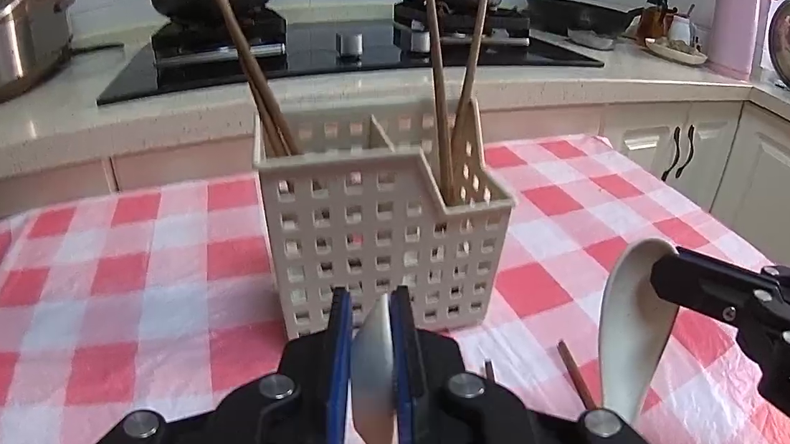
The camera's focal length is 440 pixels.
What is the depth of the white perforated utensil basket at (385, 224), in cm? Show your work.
Physical span ≈ 14.0 cm
Edge pixels: (266, 223), (512, 209)
Apparent span = sqrt((512 - 266)^2 + (223 - 209)^2) = 246 px
Distance from the camera = focal length * physical span / apparent span = 440 * 14.0 / 246 = 25.0 cm
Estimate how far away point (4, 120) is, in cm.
45.7
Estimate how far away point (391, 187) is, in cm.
23.1
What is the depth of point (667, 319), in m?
0.150
